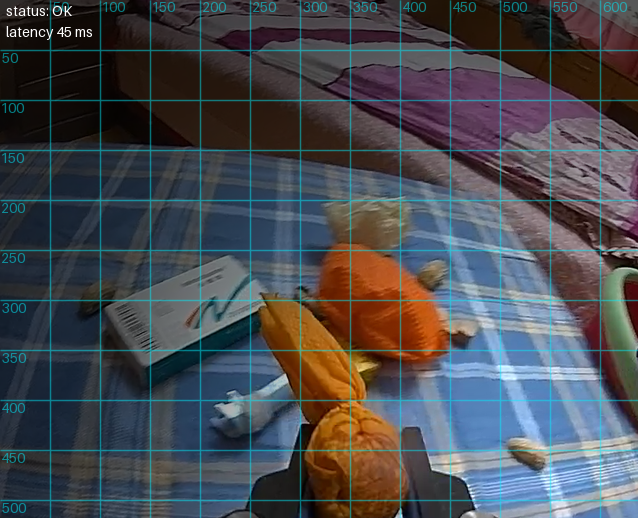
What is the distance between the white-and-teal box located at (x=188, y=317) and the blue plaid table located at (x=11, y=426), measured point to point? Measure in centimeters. 11.8 cm.
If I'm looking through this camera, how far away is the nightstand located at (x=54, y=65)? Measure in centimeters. 130.1 cm.
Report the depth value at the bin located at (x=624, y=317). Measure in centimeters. 30.3 cm.
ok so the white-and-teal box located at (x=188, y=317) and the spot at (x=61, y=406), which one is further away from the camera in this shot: The white-and-teal box located at (x=188, y=317).
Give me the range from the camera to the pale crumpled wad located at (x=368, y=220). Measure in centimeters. 31.8 cm.
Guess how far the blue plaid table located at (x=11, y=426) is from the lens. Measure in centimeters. 17.8 cm.
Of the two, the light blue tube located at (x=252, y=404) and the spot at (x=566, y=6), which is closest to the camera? The light blue tube located at (x=252, y=404).
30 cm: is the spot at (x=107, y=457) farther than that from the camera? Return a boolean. False
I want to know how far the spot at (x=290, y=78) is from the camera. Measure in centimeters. 104.3 cm.
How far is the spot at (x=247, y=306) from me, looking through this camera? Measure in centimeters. 25.4 cm.
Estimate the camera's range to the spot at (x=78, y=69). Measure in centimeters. 138.4 cm.
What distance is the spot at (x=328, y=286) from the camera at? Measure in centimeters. 25.6 cm.
